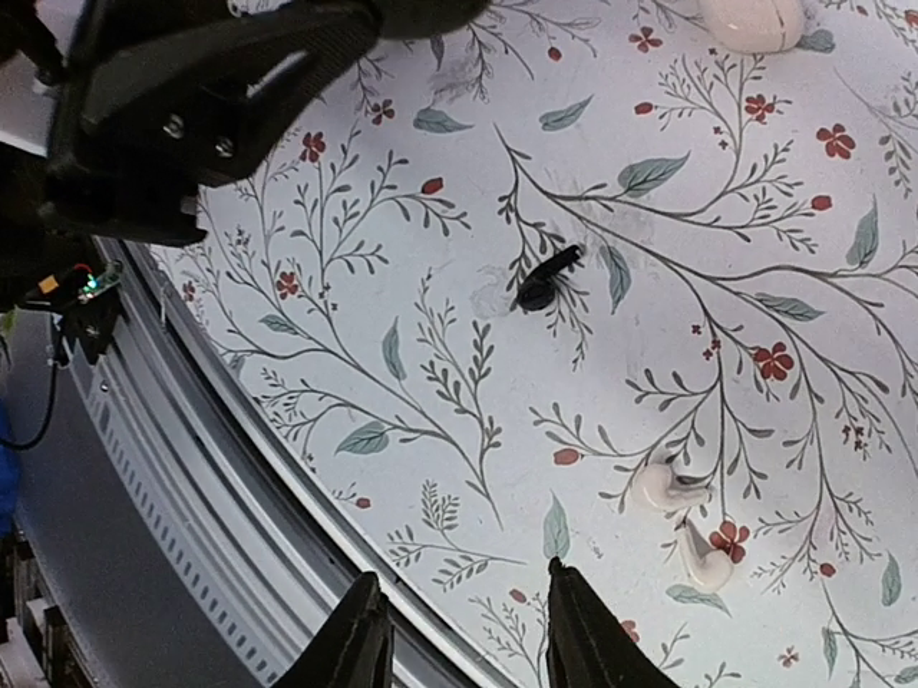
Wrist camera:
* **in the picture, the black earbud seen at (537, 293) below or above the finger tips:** above
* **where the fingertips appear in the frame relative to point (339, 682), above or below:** above
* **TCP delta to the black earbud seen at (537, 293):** right by 0.03 m, then up by 0.02 m, then forward by 0.12 m
